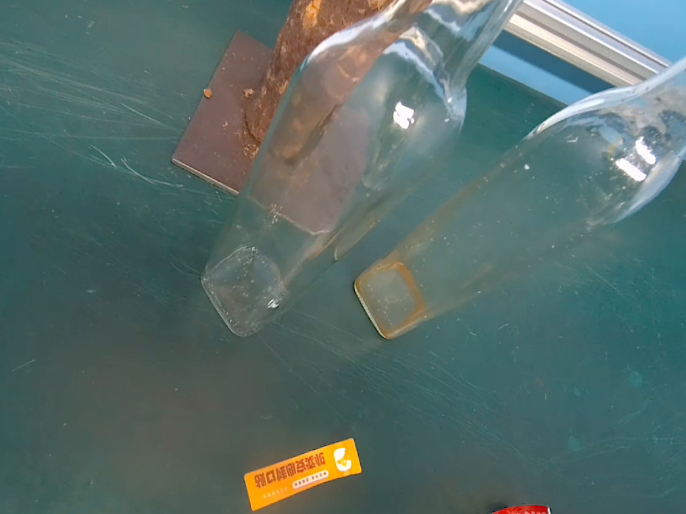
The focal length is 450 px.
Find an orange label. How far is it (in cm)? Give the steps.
Pixel: (328, 463)
Opposite edges: (248, 492), (357, 455)
Size in the image = √((357 - 248)² + (492 - 455)²) = 115 px
True size ≈ 7.7 cm
Depth = focal length × true size / size in the image = 450 × 7.7 / 115 = 30.1 cm
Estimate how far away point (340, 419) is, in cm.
31.4
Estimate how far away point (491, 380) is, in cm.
37.2
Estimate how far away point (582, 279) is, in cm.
45.4
